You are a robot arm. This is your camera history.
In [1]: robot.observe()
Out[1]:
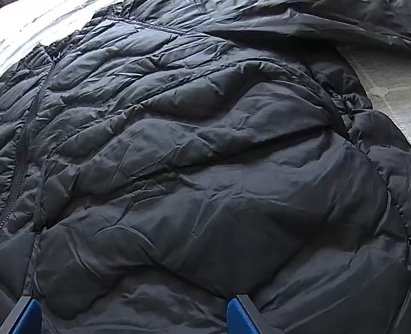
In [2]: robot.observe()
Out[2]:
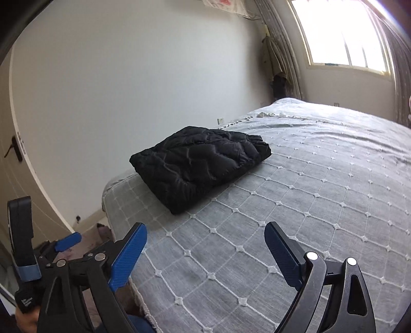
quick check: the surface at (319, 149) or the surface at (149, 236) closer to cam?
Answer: Looks like the surface at (149, 236).
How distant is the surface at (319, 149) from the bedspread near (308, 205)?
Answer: It comes to 283 mm.
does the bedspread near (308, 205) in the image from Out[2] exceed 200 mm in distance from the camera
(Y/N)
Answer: Y.
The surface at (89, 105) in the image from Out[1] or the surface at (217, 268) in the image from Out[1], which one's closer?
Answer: The surface at (217, 268) in the image from Out[1], I think.
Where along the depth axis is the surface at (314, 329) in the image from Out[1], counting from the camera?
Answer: Its depth is about 96 mm.
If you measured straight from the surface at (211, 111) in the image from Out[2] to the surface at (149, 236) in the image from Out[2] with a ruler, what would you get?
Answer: Around 1482 mm.
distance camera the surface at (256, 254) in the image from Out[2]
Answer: Looks like 229 mm.
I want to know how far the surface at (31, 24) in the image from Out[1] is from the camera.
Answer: It's about 647 mm away.
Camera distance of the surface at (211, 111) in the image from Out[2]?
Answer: Looks like 1535 mm.
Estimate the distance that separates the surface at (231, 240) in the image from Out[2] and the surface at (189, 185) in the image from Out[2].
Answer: It's about 161 mm.
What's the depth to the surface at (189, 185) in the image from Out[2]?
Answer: 362 mm from the camera.
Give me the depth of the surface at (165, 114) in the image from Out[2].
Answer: Close to 1245 mm.
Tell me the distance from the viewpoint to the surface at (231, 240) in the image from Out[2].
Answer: The depth is 265 mm.
